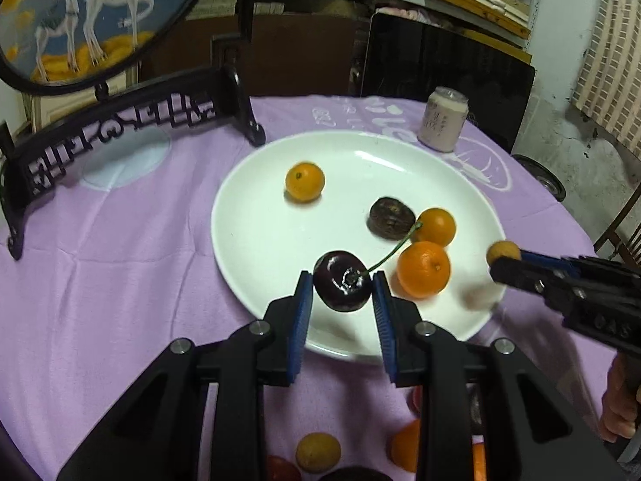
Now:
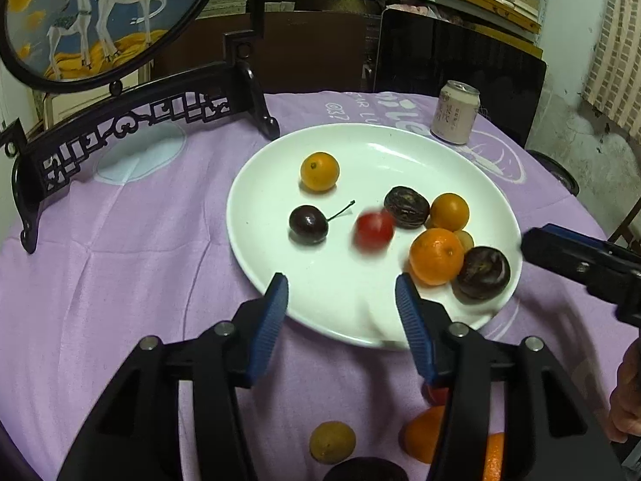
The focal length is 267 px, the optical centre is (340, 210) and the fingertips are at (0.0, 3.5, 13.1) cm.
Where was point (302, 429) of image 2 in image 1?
[291, 439]
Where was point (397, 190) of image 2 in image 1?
[383, 201]
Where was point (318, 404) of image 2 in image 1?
[306, 415]
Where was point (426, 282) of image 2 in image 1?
[412, 294]
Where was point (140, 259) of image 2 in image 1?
[126, 269]
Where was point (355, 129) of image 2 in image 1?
[341, 137]
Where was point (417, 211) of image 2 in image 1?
[402, 223]
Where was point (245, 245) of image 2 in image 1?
[229, 257]
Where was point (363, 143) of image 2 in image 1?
[349, 151]
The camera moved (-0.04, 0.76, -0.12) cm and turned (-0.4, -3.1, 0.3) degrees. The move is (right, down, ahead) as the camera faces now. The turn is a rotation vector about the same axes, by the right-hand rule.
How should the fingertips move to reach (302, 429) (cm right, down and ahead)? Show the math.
Match in image 1: (291, 439)
Lens distortion: too large to triangulate
Depth by eye ≈ 11.3 cm
Right of the camera ≈ -2.2 cm
Down from the camera ≈ 12.5 cm
From the fingertips = (right, down, depth) - fingertips = (-2.2, 12.5, 11.3) - (0.0, 3.5, 13.1) = (-2.2, 9.0, -1.8) cm
Between the fingers? no
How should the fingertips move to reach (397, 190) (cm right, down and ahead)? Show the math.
Match in image 1: (383, 201)
Lens distortion: small
Corrected for the turn = (383, 201) rotated by (0.4, 3.1, -0.3) degrees = (398, 199)
Disparity in y = 199 - 190 = 9 px, too small to triangulate
Depth by eye ≈ 23.3 cm
Right of the camera = (x - centre x) * depth / focal length = (397 - 340) * 23.3 / 267 = 5.0 cm
Down from the camera = (y - centre y) * depth / focal length = (190 - 210) * 23.3 / 267 = -1.7 cm
From the fingertips = (right, down, depth) - fingertips = (5.0, -1.7, 23.3) - (0.0, 3.5, 13.1) = (5.0, -5.2, 10.2) cm
Between the fingers? no
